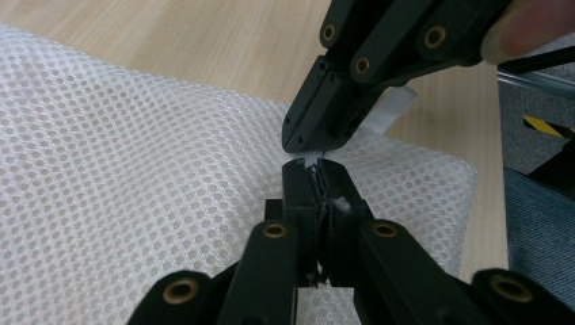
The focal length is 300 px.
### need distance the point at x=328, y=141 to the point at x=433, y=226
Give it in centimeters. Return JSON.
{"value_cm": 5.2}

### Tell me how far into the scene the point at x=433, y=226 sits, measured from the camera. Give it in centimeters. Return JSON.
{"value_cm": 11.3}

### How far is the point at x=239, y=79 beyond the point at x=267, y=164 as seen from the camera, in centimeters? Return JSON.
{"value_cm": 2.9}

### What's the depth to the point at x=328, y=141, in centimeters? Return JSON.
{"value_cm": 11.1}

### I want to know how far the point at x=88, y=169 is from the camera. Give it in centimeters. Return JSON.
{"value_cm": 12.0}

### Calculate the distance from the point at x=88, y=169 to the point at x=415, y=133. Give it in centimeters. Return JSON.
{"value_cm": 14.7}

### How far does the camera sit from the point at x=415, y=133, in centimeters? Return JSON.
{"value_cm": 14.3}

